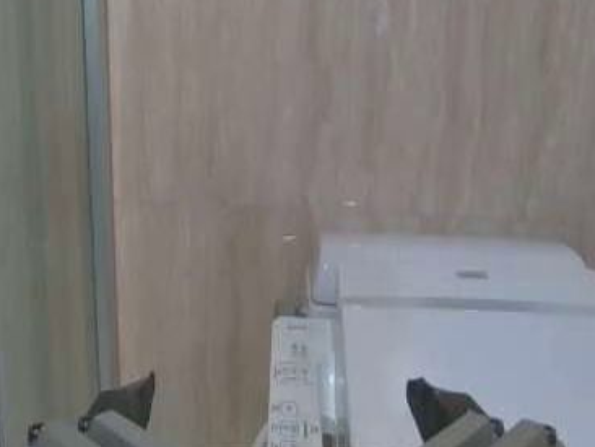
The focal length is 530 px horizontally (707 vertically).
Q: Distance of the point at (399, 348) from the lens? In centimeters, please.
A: Looks like 64.9 centimeters.
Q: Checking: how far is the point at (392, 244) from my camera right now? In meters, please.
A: 0.839 meters or so.
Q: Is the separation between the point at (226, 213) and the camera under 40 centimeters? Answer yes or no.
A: No
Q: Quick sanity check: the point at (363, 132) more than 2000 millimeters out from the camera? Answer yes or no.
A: No
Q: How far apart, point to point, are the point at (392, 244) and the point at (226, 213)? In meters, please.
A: I'd say 0.306 meters.
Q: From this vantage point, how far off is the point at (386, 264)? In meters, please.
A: Around 0.786 meters.
